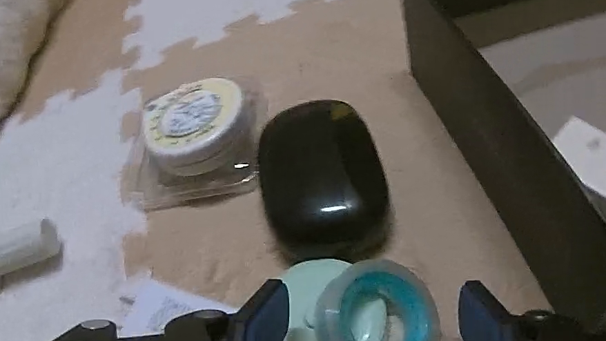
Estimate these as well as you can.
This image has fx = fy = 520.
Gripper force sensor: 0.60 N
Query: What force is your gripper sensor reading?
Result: 0.60 N
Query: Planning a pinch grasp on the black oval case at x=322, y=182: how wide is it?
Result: 51 mm
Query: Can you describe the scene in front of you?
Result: I see a floor of interlocking tan and white mat tiles with several small items on it. There's a glossy black rounded case, a round tub in clear plastic packaging, and a roll of tape by a pale green round object near my gripper. A dark open box stands on the right, and a white cylindrical object lies on the left.
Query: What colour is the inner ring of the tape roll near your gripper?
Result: Teal
